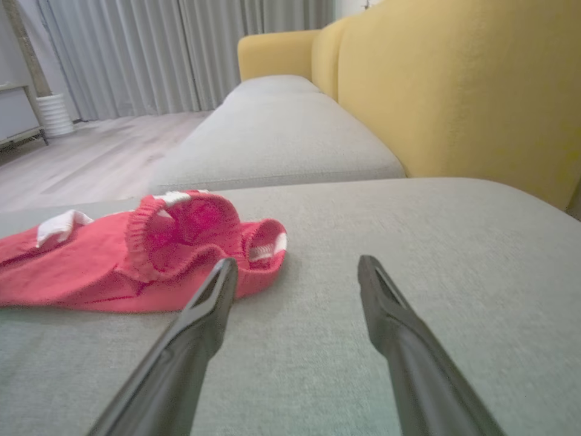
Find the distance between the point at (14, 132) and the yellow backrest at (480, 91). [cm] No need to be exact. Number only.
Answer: 307
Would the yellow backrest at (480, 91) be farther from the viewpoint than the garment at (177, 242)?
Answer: Yes
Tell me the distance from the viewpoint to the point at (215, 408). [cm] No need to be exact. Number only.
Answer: 16
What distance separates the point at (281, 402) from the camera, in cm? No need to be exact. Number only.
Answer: 16
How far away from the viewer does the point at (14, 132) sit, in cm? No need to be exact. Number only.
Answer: 229
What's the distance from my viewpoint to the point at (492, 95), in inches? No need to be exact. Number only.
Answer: 19
